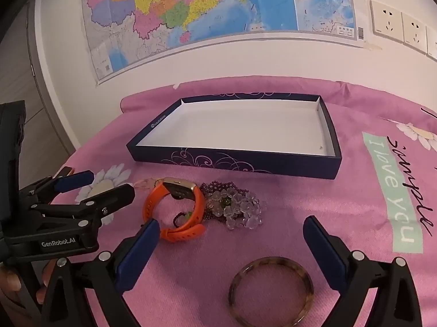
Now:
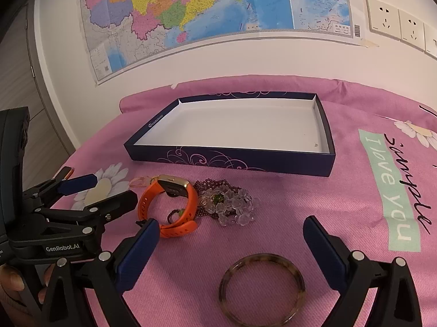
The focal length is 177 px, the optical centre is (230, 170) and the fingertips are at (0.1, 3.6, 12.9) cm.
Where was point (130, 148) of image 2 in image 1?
[132, 149]
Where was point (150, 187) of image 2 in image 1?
[155, 189]
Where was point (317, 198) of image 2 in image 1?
[323, 201]
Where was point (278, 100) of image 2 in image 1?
[282, 101]
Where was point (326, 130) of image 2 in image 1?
[331, 133]
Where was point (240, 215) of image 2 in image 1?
[249, 218]
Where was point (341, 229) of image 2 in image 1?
[347, 232]
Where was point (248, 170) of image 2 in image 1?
[254, 172]
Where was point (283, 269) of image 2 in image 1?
[292, 272]
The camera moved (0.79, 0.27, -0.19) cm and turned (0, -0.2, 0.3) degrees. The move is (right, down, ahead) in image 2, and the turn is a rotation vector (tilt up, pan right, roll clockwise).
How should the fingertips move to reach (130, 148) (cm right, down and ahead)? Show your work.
Same point in image 1: (132, 149)
Lens distortion: too large to triangulate
Estimated depth ≈ 24.8 cm
Right of the camera ≈ -16.0 cm
Down from the camera ≈ -3.5 cm
From the fingertips = (right, down, depth) − fingertips = (-16.0, -3.5, 24.8) − (0.1, 3.6, 12.9) = (-16.1, -7.1, 11.9) cm
If I closed now, would that point be between the fingertips? no
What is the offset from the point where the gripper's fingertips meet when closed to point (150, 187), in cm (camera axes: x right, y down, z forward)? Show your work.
Same point in image 1: (155, 189)
Lens distortion: small
Corrected for the turn = (155, 189) rotated by (0, 0.2, -0.3) degrees = (156, 189)
Disparity in x = 156 − 150 = 6 px, too small to triangulate
Estimated depth ≈ 18.1 cm
Right of the camera ≈ -8.8 cm
Down from the camera ≈ 1.8 cm
From the fingertips = (right, down, depth) − fingertips = (-8.8, 1.8, 18.1) − (0.1, 3.6, 12.9) = (-8.9, -1.8, 5.2) cm
If I closed now, would that point be between the fingertips? no
